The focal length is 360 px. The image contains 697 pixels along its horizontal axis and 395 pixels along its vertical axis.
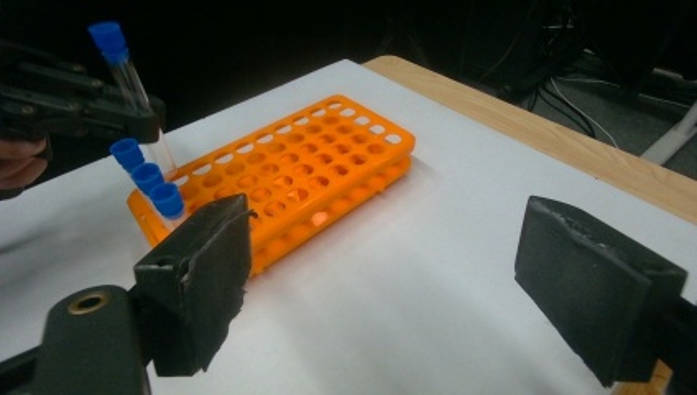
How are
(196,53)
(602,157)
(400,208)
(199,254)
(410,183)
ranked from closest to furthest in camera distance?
(199,254) → (400,208) → (410,183) → (602,157) → (196,53)

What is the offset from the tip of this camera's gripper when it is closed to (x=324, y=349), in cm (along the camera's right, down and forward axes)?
(-2.5, 10.2, 14.1)

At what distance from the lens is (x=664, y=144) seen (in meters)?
1.31

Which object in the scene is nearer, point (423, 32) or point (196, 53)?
point (196, 53)

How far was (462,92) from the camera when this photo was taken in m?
0.53

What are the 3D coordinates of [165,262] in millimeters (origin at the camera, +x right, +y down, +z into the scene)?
(-33, 12, 64)

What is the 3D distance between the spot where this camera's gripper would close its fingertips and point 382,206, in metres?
0.24

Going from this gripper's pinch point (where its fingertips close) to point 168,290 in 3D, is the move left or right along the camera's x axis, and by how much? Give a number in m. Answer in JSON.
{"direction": "left", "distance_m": 0.041}

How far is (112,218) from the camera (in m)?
0.35

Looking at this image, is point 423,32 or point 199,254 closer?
point 199,254

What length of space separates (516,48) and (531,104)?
0.32 metres

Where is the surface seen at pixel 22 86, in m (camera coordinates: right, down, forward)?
(-0.218, -0.074, 0.238)

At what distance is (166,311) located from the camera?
64 mm

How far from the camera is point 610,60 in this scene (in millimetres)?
1551

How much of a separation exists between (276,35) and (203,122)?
865 millimetres

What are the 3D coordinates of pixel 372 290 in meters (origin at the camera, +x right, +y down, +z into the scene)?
(0.020, 0.074, 0.285)

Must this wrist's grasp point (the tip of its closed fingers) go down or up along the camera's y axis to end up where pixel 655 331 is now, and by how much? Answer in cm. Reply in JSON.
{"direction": "down", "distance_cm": 1.8}

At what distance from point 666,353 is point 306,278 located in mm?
253

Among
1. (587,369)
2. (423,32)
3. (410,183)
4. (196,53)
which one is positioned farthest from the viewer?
(423,32)

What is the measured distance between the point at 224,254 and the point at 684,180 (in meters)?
0.49

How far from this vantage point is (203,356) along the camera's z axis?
70 mm

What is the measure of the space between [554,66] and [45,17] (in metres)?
1.87

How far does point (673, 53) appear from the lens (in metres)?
1.63

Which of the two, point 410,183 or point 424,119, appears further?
point 424,119

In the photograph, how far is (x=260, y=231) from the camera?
271mm

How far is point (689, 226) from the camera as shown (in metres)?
0.31

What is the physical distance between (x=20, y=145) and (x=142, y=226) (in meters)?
0.09
